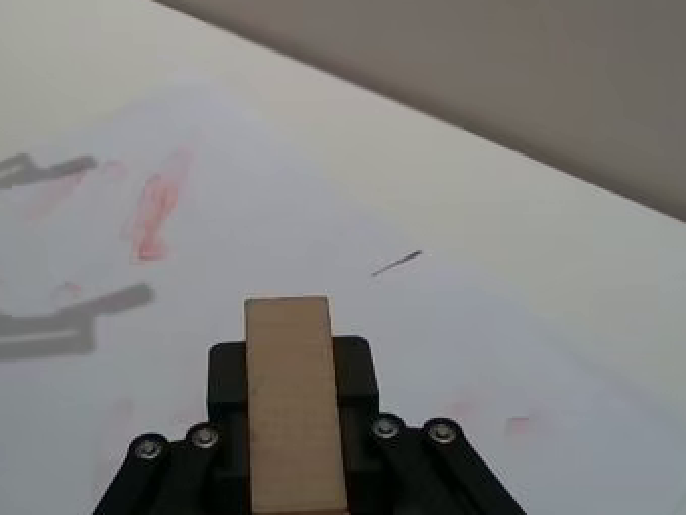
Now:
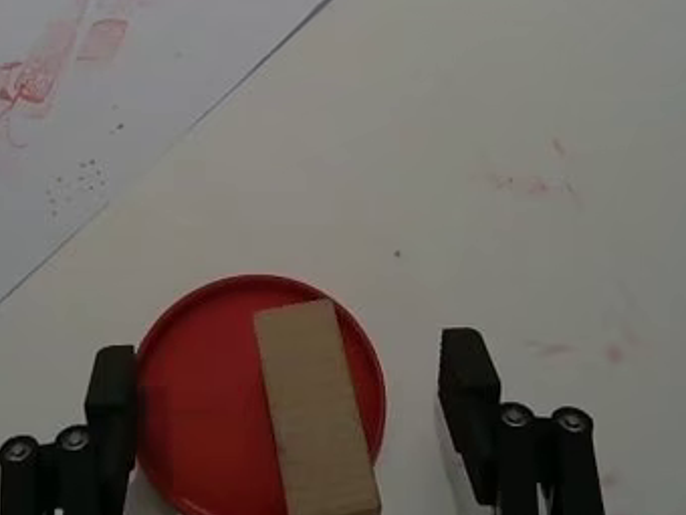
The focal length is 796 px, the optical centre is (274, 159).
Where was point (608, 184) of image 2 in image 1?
out of view
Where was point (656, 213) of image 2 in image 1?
out of view
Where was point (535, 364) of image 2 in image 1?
out of view
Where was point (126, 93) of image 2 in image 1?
out of view
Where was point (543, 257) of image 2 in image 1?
out of view
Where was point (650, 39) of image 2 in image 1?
out of view
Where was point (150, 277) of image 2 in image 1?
out of view
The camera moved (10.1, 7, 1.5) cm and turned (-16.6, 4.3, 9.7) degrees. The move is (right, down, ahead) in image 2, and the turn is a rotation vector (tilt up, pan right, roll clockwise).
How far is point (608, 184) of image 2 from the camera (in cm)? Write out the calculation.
Match in image 1: out of view, so can't triangulate
Estimated depth ≈ 23.8 cm
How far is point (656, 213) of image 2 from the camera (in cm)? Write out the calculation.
Match in image 1: out of view, so can't triangulate
Estimated depth ≈ 23.3 cm
